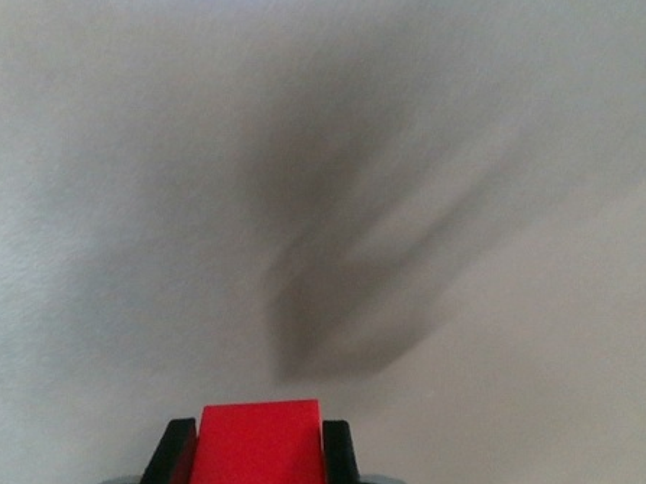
point (x=542, y=302) z distance from camera	20.0 centimetres
the red cube at pixel (x=256, y=481) observed depth	14.1 centimetres
depth reading for point (x=315, y=18)	15.4 centimetres
measured distance point (x=555, y=387) to the red cube at pixel (x=256, y=481)	13.1 centimetres
point (x=190, y=5) / point (x=542, y=302) distance	15.1 centimetres
point (x=541, y=148) distance to camera	17.6 centimetres
